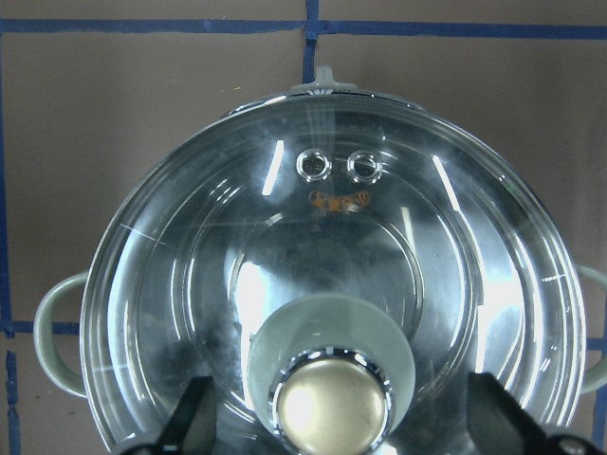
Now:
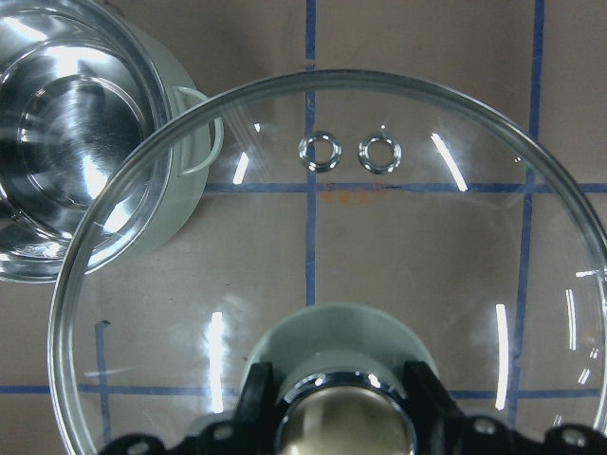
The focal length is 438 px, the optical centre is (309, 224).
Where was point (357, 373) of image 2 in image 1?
moved
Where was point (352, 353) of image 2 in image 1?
moved
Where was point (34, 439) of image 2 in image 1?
out of view
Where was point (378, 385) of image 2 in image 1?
moved
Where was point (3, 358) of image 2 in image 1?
out of view
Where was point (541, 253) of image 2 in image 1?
out of view
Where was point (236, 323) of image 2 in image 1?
out of view
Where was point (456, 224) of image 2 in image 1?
out of view
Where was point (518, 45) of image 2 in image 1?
out of view
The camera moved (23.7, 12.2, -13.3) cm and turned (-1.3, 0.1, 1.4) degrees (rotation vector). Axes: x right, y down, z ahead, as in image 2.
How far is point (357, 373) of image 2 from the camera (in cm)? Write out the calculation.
In image 1: it moved, so can't triangulate
Depth by eye ≈ 12.9 cm
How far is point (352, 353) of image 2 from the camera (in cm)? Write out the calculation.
In image 1: it moved, so can't triangulate
Depth by eye ≈ 14.0 cm
